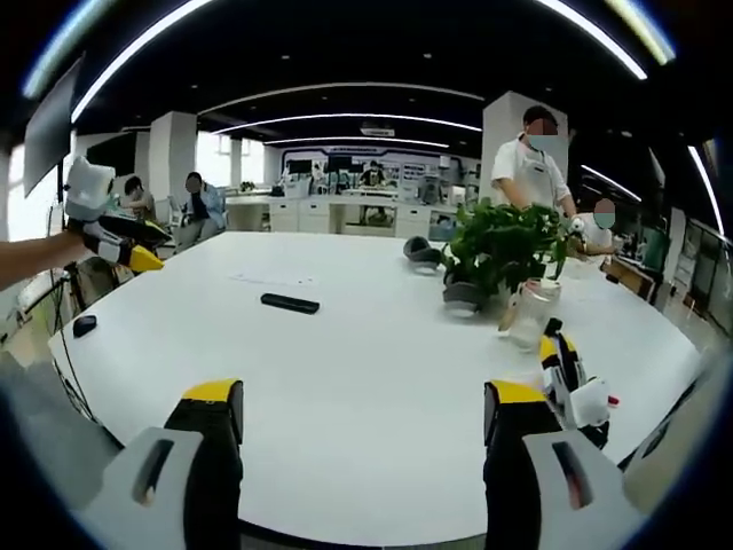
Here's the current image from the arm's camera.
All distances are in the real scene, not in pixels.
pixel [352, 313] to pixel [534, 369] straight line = 41.1cm.
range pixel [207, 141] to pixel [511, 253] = 553.4cm.
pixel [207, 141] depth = 367.8cm.
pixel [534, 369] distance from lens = 35.4cm.
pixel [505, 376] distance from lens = 34.9cm.
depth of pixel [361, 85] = 278.0cm.
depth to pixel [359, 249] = 101.2cm.
